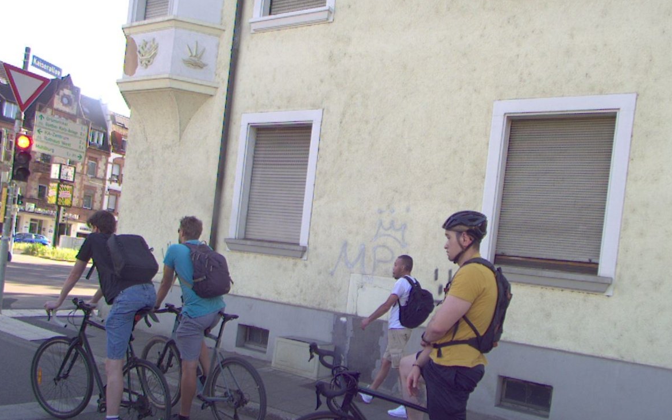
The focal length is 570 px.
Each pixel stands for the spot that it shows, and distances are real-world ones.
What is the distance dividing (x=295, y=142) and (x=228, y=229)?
1687 mm

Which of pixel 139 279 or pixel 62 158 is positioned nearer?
pixel 139 279

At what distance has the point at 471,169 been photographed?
7.02 meters

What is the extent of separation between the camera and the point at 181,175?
973cm

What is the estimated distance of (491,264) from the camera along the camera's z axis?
3.25m

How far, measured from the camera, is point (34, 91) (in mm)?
10564

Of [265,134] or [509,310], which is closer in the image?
[509,310]

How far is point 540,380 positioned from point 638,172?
239 centimetres

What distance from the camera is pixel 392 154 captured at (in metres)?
7.61

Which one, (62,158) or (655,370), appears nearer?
(655,370)

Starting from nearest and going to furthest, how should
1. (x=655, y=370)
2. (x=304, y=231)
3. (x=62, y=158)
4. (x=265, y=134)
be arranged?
(x=655, y=370), (x=304, y=231), (x=265, y=134), (x=62, y=158)

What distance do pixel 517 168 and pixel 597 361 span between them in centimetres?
235

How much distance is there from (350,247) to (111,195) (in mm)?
66104

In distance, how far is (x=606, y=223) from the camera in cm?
614

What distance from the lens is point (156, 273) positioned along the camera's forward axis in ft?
14.5

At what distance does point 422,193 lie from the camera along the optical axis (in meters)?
7.31

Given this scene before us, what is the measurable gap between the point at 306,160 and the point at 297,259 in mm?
1445

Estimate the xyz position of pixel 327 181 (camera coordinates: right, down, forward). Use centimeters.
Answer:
(-12, -38, 811)

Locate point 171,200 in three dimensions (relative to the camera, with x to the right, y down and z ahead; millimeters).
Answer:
(-2793, -147, 9744)

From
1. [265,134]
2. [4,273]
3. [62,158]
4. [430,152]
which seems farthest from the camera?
[4,273]

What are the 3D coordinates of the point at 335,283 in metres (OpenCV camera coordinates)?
(-0.01, 0.99, 7.82)

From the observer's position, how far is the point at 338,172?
317 inches

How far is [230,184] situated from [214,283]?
4.34 meters
